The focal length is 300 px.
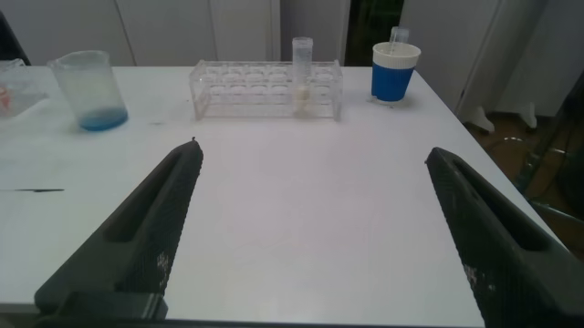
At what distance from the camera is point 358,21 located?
2494 millimetres

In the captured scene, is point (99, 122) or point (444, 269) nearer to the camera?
point (444, 269)

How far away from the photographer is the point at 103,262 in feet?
0.220

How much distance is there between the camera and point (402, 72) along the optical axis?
1.592ft

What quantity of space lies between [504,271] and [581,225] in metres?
1.386

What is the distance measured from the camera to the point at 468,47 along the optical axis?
1.401 m

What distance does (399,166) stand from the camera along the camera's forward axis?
1.283ft

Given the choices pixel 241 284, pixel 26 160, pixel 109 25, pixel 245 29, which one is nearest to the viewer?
pixel 241 284

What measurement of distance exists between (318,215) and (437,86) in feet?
5.066

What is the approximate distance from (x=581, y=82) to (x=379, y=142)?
0.814 meters

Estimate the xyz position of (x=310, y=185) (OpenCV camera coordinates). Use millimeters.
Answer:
(26, 22, 362)

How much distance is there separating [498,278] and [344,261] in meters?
0.213

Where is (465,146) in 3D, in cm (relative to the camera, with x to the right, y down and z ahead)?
(25.4, -3.0, 42.4)

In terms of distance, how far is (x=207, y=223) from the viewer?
0.318 metres

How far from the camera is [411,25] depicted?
4.666 ft

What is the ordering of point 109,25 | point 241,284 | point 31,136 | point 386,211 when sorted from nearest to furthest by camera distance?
point 241,284
point 386,211
point 31,136
point 109,25

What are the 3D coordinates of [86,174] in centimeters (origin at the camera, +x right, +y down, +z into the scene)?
(-26.4, 0.9, 38.2)

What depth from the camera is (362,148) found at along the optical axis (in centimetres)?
42.3

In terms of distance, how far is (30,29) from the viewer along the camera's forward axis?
47.79 inches

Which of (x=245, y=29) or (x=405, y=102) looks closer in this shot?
(x=405, y=102)

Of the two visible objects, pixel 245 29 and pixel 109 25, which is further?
pixel 109 25

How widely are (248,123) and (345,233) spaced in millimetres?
253
